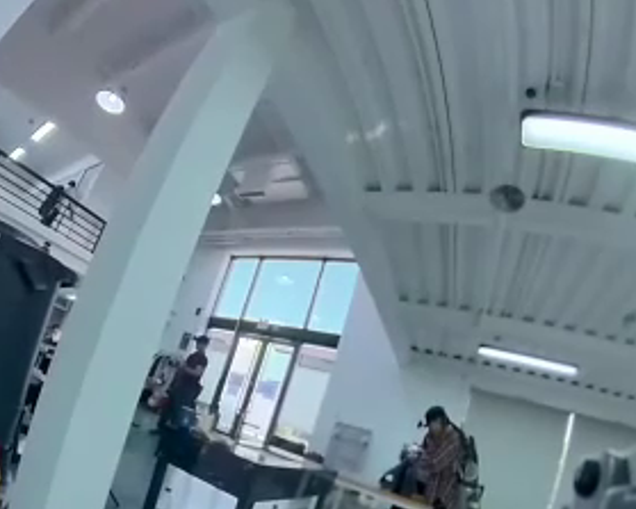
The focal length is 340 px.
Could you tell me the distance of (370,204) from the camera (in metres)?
2.710

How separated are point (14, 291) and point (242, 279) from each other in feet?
20.344

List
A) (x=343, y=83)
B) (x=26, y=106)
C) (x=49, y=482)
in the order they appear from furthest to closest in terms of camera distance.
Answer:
(x=26, y=106)
(x=343, y=83)
(x=49, y=482)

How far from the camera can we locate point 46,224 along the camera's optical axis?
15.647 feet

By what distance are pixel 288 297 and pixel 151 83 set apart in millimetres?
4260

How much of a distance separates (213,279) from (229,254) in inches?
26.05

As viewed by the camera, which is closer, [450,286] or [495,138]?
[495,138]

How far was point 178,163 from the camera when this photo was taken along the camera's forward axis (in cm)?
103.5

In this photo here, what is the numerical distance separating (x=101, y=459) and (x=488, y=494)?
5.574 meters

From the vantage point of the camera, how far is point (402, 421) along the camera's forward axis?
4993 millimetres

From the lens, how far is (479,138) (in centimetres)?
211.0

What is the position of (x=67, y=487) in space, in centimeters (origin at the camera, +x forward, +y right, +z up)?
(57.8, -62.9, -56.1)

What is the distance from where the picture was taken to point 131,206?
991mm

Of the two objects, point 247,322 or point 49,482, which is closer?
point 49,482

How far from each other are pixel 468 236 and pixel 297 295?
4085 millimetres

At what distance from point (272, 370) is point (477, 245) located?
13.724 feet

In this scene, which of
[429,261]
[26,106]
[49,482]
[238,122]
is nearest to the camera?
[49,482]

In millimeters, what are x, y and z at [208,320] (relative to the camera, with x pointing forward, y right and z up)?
(6677, -2181, -1269)

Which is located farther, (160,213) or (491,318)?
(491,318)

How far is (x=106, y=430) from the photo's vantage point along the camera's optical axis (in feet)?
2.345

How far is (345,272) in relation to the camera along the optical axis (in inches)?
260.06

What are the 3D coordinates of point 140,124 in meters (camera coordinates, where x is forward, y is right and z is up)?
(5.629, -2.865, 2.414)

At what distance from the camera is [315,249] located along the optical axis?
692.1 centimetres
